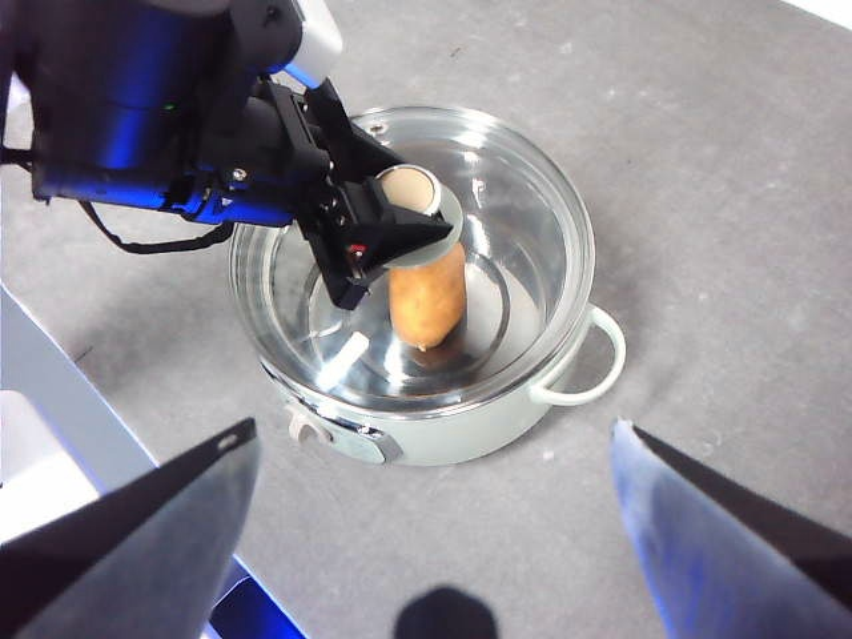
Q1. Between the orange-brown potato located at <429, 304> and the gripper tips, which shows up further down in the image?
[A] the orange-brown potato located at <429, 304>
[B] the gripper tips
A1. [B] the gripper tips

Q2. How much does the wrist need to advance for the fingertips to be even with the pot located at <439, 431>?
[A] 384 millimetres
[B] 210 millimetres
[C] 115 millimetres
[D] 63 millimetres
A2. [B] 210 millimetres

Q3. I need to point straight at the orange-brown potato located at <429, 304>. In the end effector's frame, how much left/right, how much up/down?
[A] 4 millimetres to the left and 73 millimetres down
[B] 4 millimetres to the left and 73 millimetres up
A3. [A] 4 millimetres to the left and 73 millimetres down

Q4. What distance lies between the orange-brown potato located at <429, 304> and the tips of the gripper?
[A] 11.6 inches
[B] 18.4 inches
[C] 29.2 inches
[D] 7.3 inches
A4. [A] 11.6 inches

